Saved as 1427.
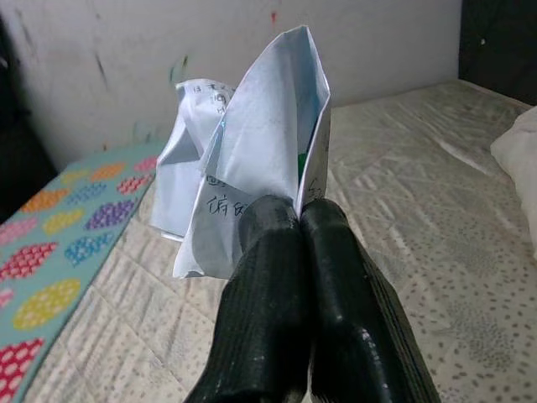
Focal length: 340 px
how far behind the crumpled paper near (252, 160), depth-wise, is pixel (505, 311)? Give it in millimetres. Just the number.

376

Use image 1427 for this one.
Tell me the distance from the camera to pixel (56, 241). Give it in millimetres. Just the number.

942

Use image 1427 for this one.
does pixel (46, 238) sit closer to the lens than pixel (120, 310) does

nope

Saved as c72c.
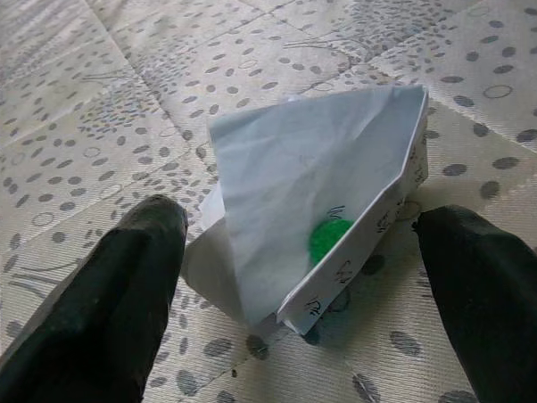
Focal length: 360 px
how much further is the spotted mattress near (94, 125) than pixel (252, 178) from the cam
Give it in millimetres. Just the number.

100

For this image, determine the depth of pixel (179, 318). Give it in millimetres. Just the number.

116

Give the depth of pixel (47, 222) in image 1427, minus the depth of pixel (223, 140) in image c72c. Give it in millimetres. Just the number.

948

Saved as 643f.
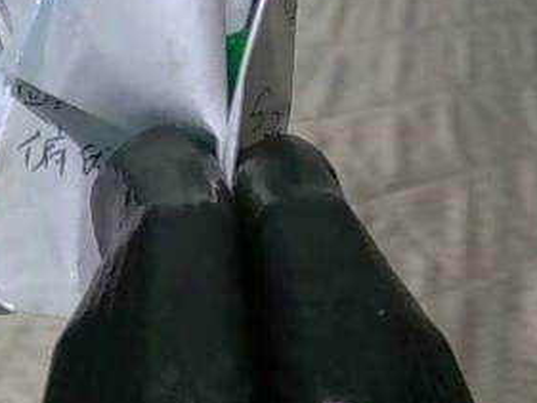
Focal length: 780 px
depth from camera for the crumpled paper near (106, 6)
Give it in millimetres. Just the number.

106

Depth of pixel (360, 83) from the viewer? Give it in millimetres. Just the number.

759

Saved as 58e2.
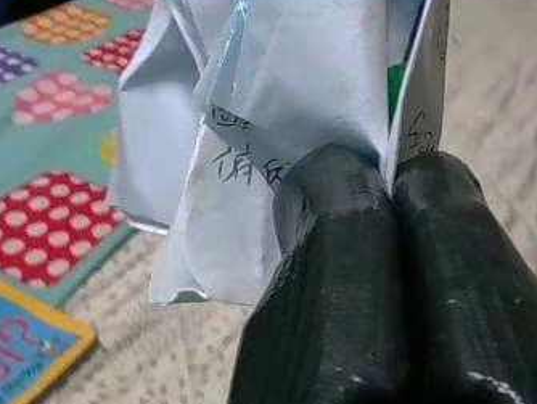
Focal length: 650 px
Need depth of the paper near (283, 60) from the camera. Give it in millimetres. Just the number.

109

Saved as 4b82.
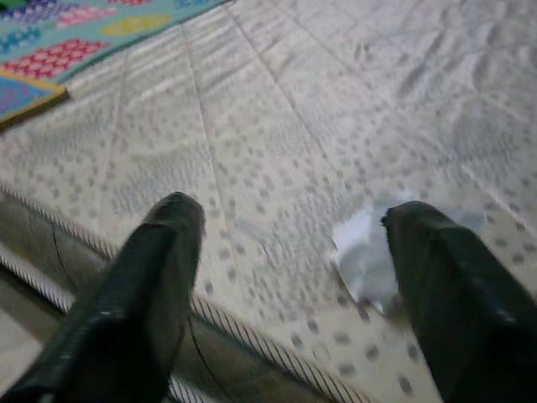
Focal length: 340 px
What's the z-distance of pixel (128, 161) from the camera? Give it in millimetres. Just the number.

332

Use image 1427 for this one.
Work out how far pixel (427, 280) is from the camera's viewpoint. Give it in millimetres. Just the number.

562

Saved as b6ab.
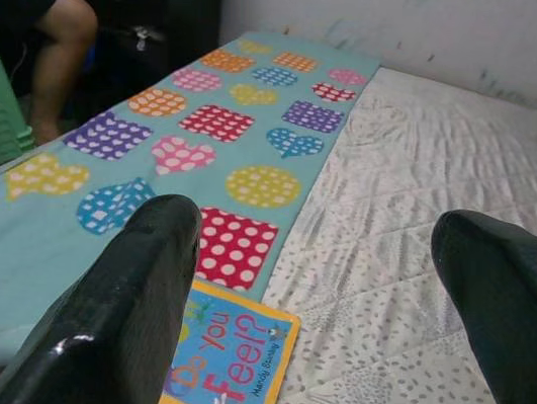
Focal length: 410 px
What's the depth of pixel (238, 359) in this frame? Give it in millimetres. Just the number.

447

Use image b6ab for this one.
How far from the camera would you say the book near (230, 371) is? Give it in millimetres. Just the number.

433

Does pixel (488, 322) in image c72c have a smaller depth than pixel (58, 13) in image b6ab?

yep

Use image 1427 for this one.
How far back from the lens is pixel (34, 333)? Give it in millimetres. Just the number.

651

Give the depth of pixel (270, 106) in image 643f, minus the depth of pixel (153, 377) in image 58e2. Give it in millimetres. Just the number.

-425

